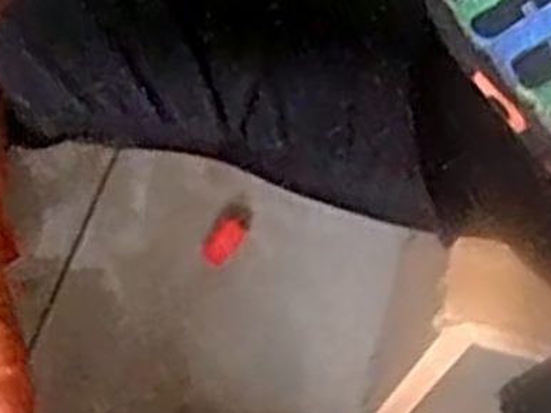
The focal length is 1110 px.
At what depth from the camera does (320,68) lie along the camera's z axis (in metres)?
0.424

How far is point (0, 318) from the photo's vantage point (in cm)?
20.1

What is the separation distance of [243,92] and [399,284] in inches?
17.84

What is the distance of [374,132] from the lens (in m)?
0.442

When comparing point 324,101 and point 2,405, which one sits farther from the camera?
point 324,101

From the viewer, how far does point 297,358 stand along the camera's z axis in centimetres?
83.3

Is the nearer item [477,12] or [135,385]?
[477,12]

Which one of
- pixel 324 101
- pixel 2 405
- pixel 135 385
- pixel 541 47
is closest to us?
pixel 2 405

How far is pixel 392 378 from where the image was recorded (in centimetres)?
82.3

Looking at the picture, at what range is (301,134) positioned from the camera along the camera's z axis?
0.437 m

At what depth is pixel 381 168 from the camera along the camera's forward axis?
1.475ft

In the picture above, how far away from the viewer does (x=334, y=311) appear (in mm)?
847

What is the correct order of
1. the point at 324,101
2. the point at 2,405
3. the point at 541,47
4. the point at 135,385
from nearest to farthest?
1. the point at 2,405
2. the point at 541,47
3. the point at 324,101
4. the point at 135,385

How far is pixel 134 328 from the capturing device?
2.711ft

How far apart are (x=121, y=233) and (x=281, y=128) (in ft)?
1.396

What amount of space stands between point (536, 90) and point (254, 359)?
0.572m

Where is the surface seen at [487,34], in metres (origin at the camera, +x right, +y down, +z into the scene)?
(0.054, -0.044, 0.289)

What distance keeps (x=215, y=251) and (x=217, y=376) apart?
0.316ft

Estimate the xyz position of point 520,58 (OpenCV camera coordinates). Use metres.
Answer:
(0.062, -0.037, 0.285)

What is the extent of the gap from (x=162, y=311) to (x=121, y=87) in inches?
17.15

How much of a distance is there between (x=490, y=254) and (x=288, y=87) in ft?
0.570

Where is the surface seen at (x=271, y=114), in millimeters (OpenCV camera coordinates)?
(-1, -35, 430)

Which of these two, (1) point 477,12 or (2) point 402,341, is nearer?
(1) point 477,12
